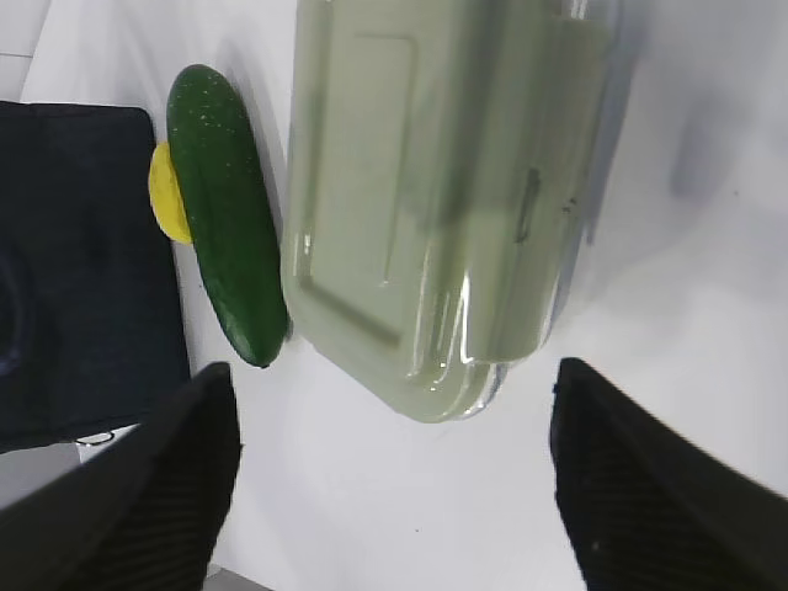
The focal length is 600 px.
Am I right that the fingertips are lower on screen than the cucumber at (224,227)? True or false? True
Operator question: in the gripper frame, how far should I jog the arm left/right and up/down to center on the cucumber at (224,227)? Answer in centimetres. left by 8.4; down by 3.7
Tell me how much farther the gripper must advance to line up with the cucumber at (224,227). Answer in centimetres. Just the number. 20.3
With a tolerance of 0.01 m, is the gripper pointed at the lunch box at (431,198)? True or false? False
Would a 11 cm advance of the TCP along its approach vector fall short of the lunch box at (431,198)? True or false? False
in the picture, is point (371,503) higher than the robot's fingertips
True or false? False
